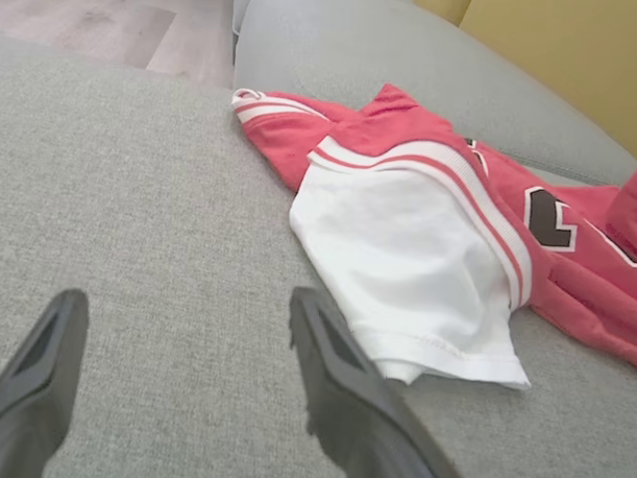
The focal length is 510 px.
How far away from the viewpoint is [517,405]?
23.0cm

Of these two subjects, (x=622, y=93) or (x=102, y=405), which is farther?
(x=622, y=93)

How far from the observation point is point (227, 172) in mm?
294

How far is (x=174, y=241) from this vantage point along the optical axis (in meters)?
0.229

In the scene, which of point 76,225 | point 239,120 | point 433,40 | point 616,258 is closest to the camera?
point 76,225

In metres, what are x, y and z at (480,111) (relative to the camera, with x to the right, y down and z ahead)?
(0.205, -0.167, 0.747)

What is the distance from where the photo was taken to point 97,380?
0.528ft

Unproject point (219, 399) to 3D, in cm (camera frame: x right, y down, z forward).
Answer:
(-3.4, 5.7, 17.6)

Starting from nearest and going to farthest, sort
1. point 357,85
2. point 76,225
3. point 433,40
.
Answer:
point 76,225 → point 357,85 → point 433,40

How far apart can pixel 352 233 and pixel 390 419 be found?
174 millimetres

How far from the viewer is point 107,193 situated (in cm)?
23.9

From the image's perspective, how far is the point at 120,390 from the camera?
16.2 cm

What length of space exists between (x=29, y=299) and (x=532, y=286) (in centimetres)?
22.6

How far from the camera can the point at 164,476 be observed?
148mm

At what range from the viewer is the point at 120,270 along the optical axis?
0.201m

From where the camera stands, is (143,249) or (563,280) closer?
(143,249)

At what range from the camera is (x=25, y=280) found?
17.9 centimetres

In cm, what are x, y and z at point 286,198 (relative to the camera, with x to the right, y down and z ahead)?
(-1.9, -2.3, 29.1)

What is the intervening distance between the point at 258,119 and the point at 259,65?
0.617 m

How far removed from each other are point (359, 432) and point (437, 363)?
142 millimetres

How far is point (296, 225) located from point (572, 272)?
13.8 centimetres

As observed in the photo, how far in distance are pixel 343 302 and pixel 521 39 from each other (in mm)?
1301
